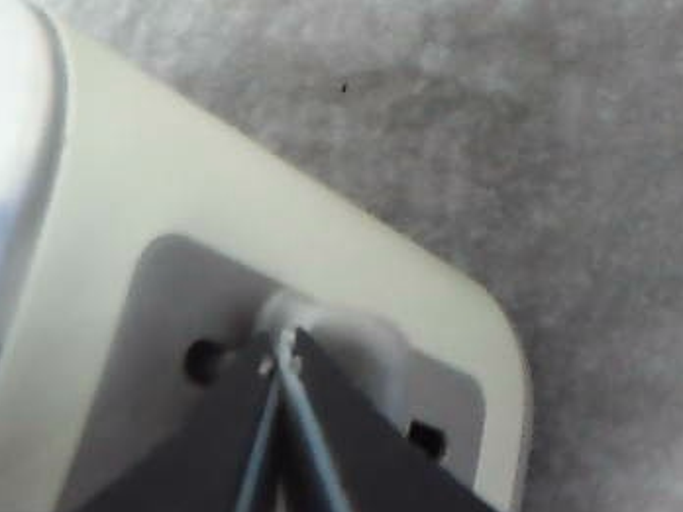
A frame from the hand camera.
Where along the depth axis is the spot at (497, 405), counting from the camera? Measure in centimeters. Spell it out. twenty-three centimetres
Who's farther from the camera here, the spot at (2, 173) or the spot at (470, 401)? the spot at (470, 401)
Depth to the spot at (477, 314), please. Measure in centimeters. Spell it out. twenty-three centimetres
